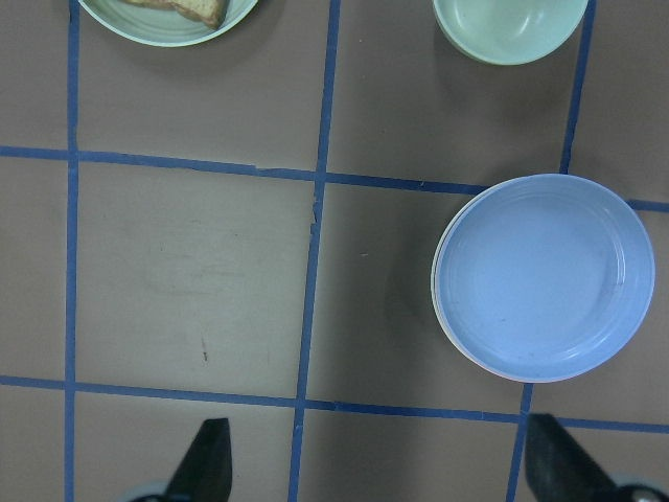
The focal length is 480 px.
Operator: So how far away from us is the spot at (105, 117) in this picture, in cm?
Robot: The depth is 47.0 centimeters.
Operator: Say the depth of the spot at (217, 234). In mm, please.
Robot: Close to 490 millimeters.
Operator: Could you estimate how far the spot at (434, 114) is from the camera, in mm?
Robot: It's about 476 millimeters away.
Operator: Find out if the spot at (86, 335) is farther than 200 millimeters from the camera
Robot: Yes
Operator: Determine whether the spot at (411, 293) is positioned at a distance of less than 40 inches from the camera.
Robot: Yes
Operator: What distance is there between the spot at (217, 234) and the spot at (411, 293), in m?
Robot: About 0.207 meters.
